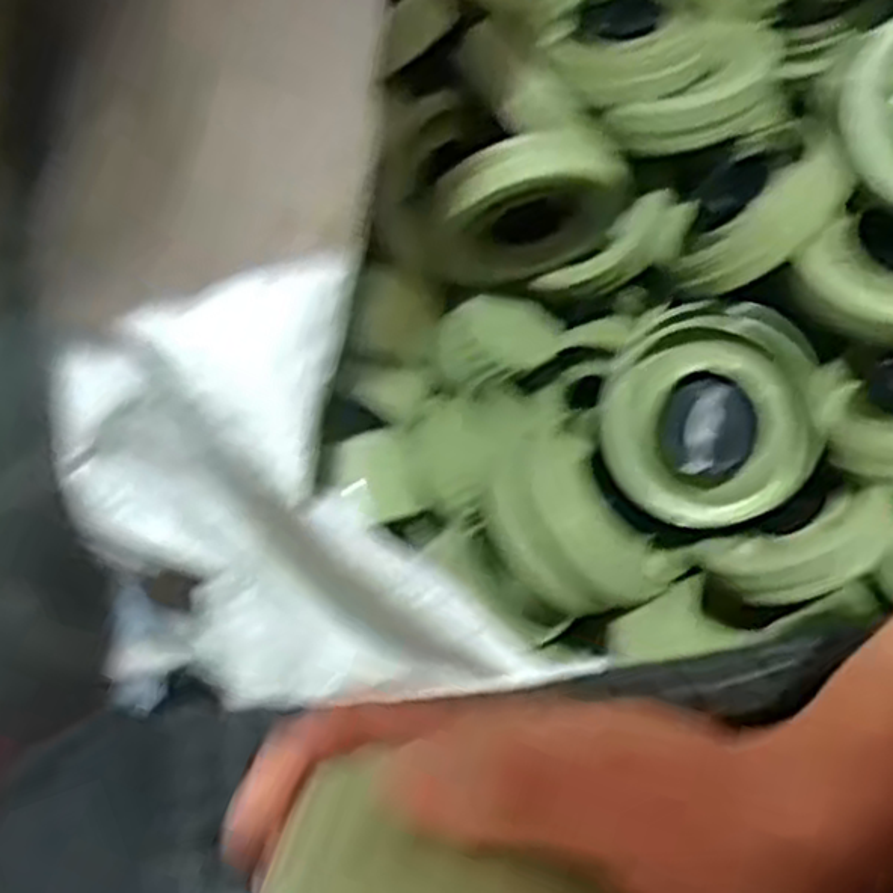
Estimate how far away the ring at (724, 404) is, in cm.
74.2
